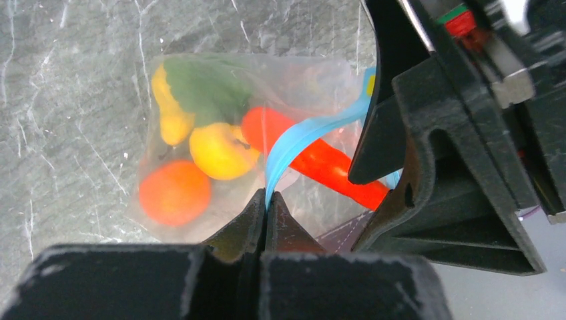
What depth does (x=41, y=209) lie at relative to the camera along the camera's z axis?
32.5 centimetres

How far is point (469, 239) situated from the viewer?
0.114 m

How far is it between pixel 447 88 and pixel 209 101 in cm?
31.0

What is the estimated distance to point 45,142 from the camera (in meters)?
0.320

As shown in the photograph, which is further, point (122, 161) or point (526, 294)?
point (526, 294)

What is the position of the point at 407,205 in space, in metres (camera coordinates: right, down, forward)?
(0.044, 0.015, 0.101)

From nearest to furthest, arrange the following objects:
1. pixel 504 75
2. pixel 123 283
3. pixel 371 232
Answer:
pixel 123 283
pixel 504 75
pixel 371 232

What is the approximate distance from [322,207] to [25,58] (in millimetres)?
399

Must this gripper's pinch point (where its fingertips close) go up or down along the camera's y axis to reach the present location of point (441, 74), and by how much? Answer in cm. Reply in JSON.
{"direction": "up", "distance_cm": 3.9}

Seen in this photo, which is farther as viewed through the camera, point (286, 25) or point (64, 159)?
point (286, 25)

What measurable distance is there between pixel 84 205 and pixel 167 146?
0.119 m

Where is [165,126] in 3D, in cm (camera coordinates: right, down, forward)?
(-13.8, -4.2, 34.0)

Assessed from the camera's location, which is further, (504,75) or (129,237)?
(129,237)

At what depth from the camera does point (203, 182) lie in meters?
0.321

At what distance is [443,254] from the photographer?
132 mm

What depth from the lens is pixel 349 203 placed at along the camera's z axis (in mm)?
440

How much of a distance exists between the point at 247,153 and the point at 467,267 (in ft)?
0.703

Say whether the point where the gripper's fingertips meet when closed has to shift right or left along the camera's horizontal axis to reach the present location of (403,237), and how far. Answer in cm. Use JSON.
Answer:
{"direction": "right", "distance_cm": 6.1}

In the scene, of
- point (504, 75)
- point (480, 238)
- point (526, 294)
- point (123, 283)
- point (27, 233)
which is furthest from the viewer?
point (526, 294)

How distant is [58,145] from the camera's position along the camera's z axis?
0.323 metres

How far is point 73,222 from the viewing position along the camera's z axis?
0.335 m

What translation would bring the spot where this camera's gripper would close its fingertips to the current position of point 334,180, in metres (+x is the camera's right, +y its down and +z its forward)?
(0.049, -0.002, 0.090)

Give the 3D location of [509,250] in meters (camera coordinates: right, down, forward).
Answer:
(0.092, 0.036, 0.116)

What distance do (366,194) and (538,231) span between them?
57.0 centimetres

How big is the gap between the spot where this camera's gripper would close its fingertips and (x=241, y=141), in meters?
0.153

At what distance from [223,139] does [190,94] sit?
0.303 feet

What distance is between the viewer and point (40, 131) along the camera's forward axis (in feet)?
1.040
